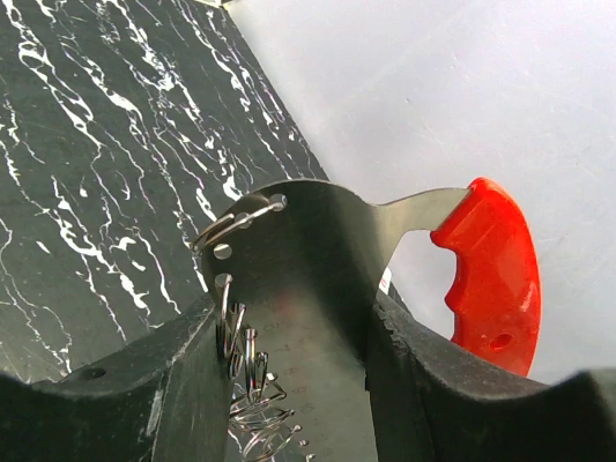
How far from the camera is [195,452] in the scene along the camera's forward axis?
9.0 centimetres

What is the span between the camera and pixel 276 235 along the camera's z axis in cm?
10.9

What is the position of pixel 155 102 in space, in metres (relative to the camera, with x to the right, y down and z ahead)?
(-0.154, -0.130, 0.457)

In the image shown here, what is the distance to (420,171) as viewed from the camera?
684 mm

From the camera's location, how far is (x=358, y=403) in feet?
0.447

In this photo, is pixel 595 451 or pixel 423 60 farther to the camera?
pixel 423 60

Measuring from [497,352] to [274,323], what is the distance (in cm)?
7.5

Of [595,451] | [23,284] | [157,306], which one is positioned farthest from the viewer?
[157,306]

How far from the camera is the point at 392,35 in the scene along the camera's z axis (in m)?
0.661

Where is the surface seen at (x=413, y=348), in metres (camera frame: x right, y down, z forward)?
(0.021, 0.023, 0.089)

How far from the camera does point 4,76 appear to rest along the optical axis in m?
0.333

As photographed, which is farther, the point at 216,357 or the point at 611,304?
the point at 611,304

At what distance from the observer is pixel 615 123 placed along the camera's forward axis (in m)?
0.567

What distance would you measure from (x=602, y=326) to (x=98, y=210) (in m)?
0.648

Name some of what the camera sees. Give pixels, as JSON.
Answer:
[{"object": "keyring", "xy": [257, 378]}]

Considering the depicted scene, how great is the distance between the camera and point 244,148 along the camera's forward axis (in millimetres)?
547

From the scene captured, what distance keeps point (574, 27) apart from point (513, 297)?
582 mm

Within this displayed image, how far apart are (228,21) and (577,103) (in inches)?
19.89
